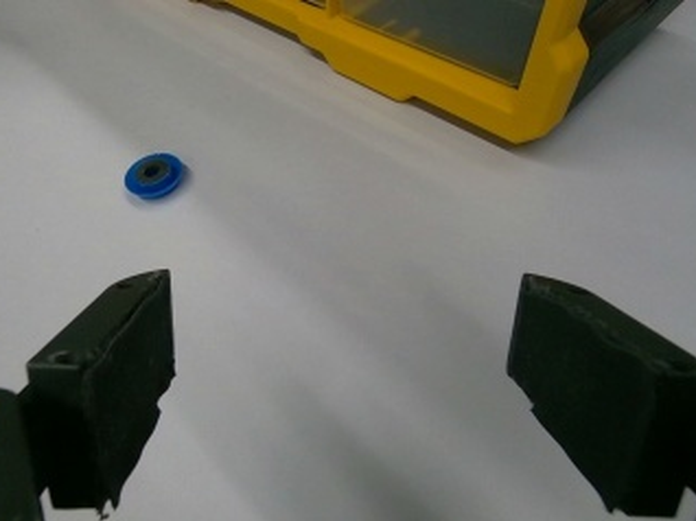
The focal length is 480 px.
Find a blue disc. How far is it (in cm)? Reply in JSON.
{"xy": [154, 174], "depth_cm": 24.3}
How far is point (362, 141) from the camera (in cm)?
24.0
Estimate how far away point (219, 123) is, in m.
0.263
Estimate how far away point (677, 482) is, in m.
0.068
